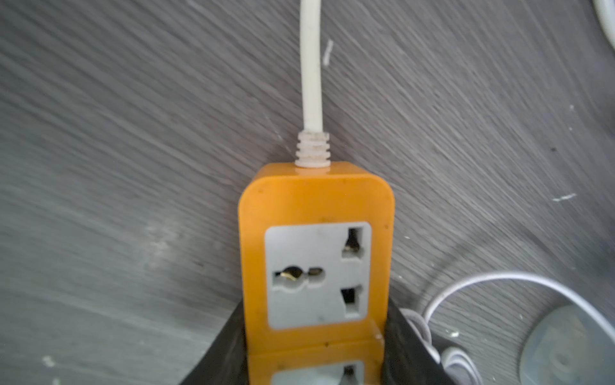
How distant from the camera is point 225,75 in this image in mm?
77

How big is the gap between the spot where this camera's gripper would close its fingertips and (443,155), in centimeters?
9.3

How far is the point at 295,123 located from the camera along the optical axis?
0.284 feet

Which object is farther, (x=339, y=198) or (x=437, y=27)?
(x=437, y=27)

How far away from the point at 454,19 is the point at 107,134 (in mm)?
145

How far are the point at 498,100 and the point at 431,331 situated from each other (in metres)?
0.128

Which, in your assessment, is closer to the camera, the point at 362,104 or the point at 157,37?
the point at 157,37

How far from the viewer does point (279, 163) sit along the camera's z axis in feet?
0.288

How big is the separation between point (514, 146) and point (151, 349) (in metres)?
0.200

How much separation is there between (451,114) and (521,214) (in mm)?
83

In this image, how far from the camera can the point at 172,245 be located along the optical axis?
0.084 meters

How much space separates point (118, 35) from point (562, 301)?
0.969 ft

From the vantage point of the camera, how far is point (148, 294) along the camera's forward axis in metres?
0.085

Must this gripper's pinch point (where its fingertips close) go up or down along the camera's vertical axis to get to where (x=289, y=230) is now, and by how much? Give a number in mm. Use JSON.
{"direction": "up", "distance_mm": 38}

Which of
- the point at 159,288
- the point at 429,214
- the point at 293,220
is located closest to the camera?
the point at 293,220

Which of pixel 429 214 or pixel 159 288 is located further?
pixel 429 214

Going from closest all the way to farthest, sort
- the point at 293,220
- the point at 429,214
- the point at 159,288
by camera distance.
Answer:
the point at 293,220, the point at 159,288, the point at 429,214

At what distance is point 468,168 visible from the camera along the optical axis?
114mm

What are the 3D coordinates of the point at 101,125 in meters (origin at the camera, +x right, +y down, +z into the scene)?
(-0.070, -0.018, 0.071)

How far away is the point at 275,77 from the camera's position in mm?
81

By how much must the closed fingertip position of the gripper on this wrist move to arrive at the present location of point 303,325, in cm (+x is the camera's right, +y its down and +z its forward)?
(-0.3, -1.0, -2.8)

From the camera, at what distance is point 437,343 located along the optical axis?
0.134 m

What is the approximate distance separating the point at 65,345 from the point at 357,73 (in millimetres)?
149

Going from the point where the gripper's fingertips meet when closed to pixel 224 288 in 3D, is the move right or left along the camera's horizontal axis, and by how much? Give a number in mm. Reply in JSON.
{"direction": "left", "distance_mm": 38}

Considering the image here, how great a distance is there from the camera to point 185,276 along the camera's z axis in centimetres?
8.7

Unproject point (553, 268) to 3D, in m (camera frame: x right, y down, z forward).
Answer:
(0.170, 0.055, 0.152)

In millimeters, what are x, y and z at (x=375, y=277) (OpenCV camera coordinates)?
(20, 27, 68)
